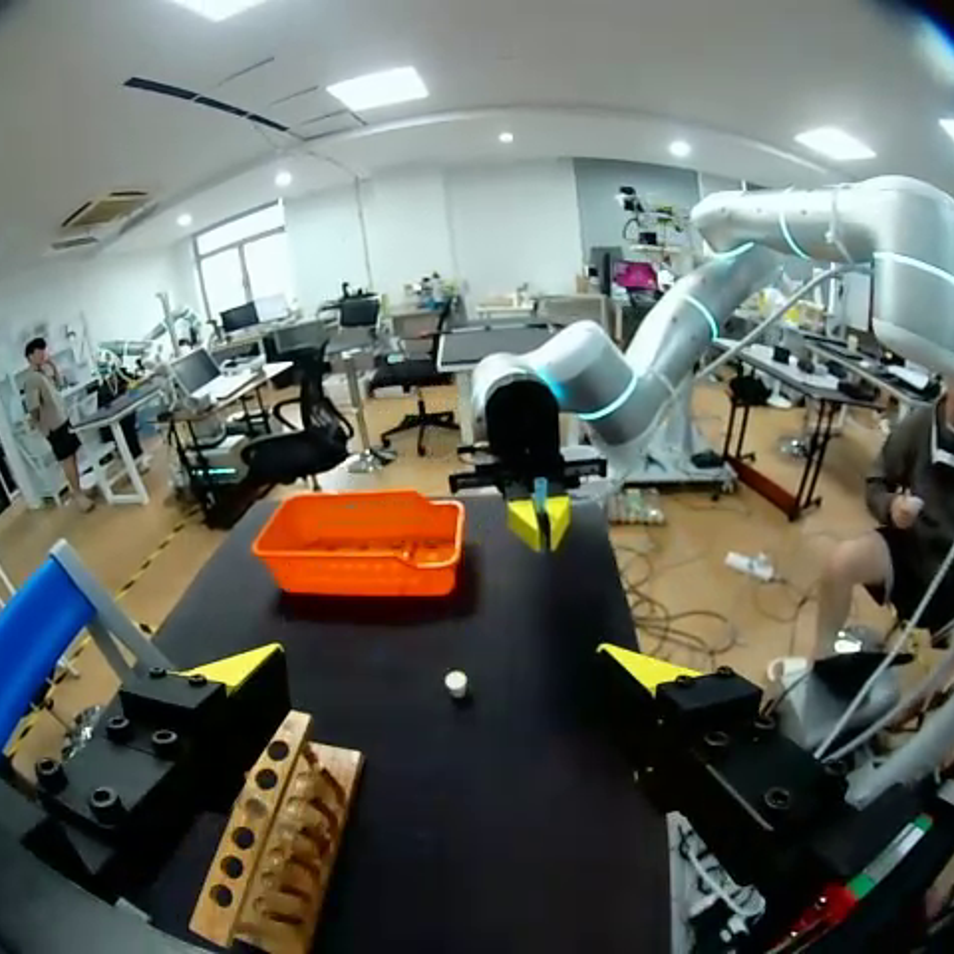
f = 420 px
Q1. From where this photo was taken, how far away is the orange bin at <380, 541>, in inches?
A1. Depth: 26.6 in.

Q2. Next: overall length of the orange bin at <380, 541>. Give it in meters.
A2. Approximately 0.316 m.

